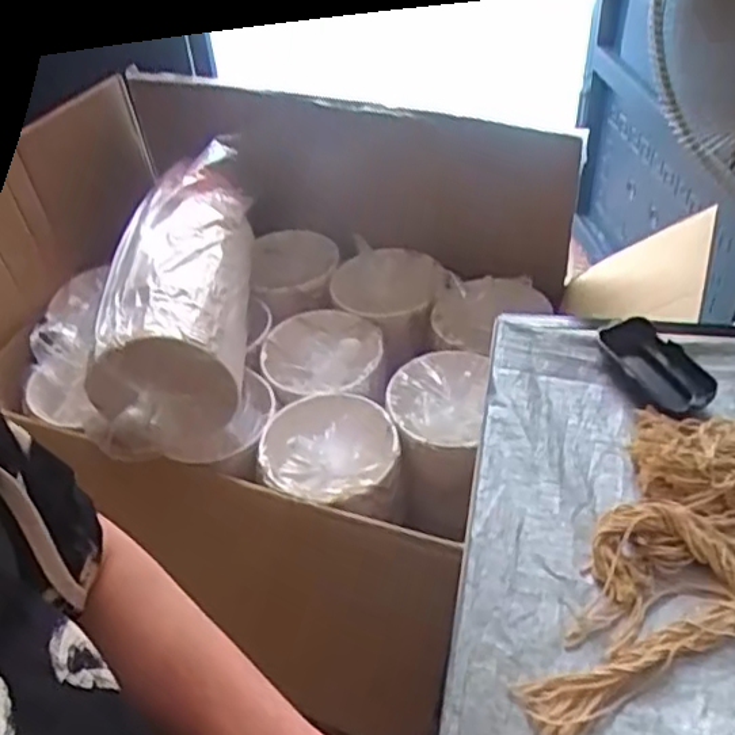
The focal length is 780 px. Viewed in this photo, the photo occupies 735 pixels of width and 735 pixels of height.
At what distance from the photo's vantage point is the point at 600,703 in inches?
18.95

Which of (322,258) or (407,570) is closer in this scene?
(407,570)

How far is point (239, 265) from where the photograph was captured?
3.159 feet

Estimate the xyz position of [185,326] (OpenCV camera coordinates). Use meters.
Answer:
(-0.189, -0.043, 0.809)

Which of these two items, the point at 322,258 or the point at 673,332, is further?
the point at 322,258

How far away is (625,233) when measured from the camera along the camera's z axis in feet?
5.572

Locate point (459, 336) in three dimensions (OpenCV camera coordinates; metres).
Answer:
(0.114, -0.038, 0.976)

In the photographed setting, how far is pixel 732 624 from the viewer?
1.679 ft

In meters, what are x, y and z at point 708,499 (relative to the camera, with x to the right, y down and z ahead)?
(0.247, 0.096, 0.567)

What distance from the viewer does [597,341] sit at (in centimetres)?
69.0

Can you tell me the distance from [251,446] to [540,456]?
0.387 m

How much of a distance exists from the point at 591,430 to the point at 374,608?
322 millimetres

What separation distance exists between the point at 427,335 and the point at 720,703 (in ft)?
1.962

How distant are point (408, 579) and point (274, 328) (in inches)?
15.11

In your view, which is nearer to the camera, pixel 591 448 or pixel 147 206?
pixel 591 448

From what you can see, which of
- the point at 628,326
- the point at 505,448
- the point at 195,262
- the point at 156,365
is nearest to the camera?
the point at 505,448

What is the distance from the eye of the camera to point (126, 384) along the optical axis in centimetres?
80.4

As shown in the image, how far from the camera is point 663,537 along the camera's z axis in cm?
54.6

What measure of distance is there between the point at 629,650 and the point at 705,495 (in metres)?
0.135

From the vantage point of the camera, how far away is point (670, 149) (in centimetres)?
131.6

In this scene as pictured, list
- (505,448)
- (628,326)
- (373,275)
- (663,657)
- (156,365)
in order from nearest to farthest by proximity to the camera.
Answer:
(663,657) < (505,448) < (628,326) < (156,365) < (373,275)

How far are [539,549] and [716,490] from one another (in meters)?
0.138

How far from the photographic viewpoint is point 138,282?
2.758 feet
